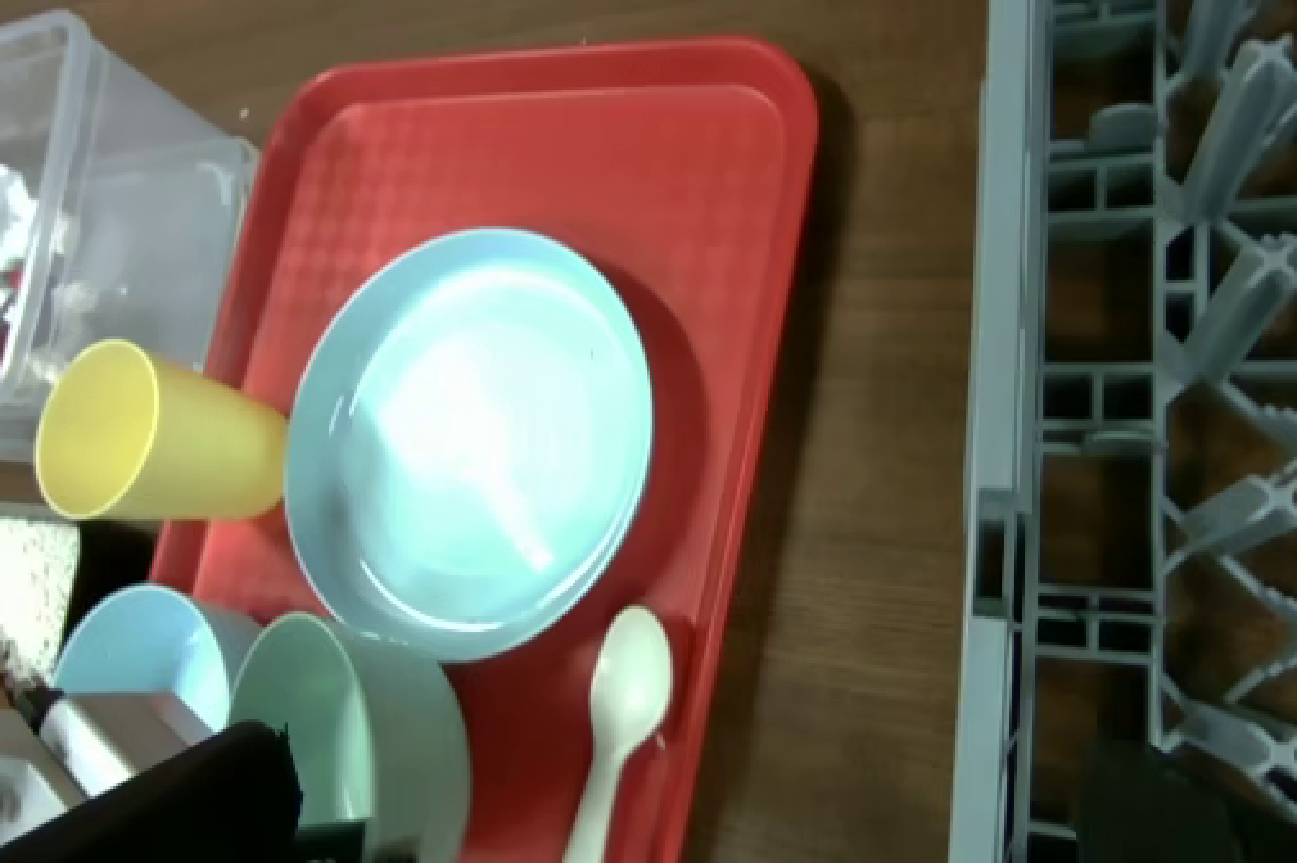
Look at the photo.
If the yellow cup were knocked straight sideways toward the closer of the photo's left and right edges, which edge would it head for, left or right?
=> left
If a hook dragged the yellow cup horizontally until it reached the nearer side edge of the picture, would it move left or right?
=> left
